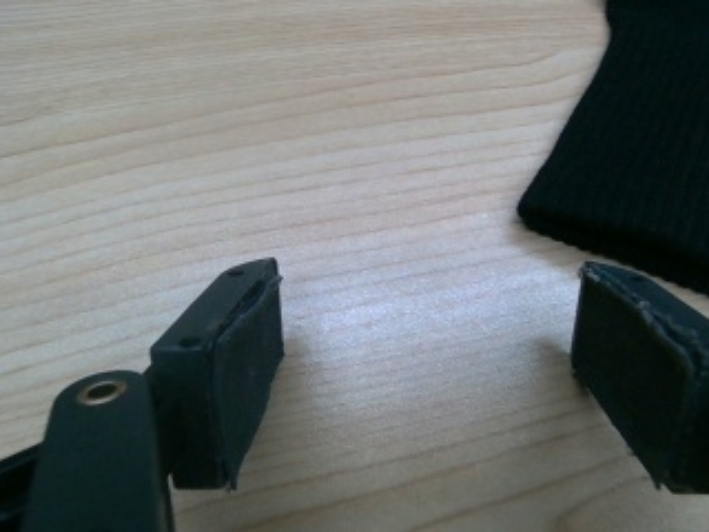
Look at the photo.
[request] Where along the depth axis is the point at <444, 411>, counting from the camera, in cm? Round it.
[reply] 10cm
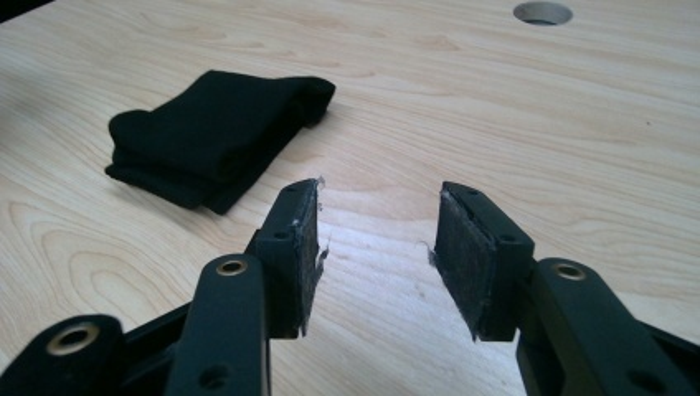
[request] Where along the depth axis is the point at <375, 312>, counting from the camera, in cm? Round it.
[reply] 16cm
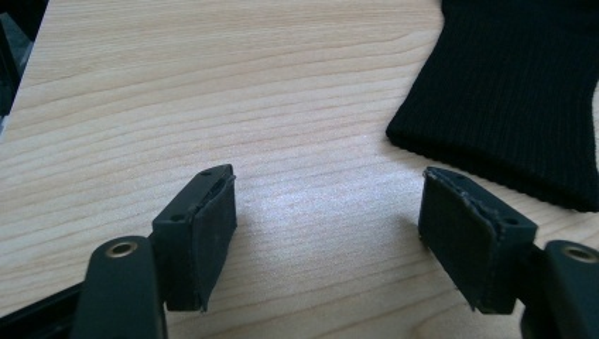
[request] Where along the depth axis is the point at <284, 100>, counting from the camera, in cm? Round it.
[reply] 13cm
